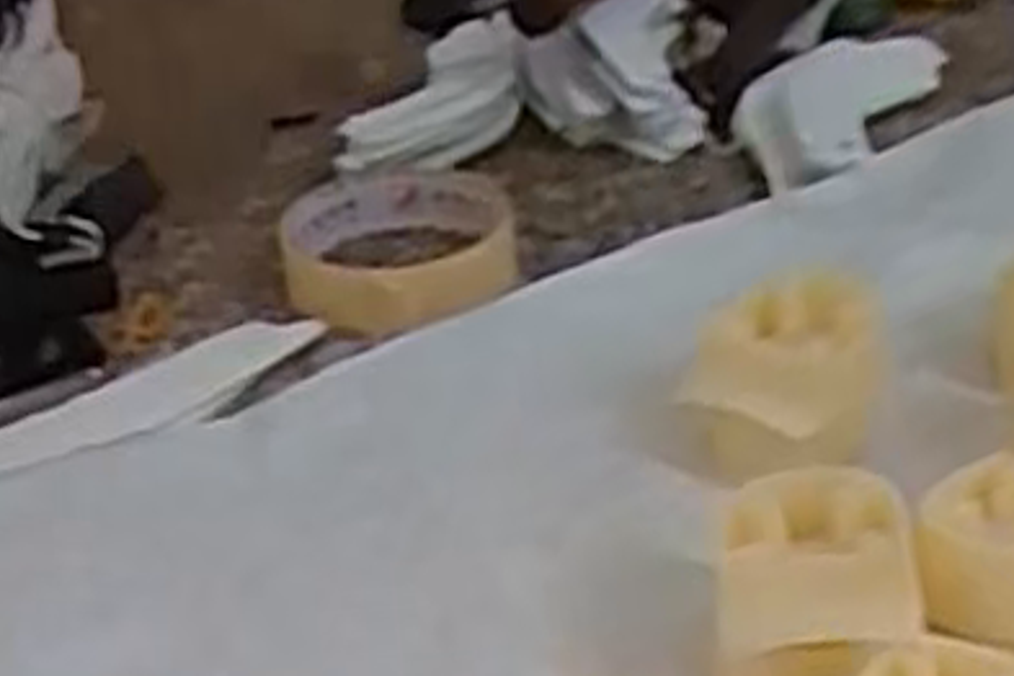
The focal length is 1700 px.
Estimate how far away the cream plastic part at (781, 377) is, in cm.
49.5
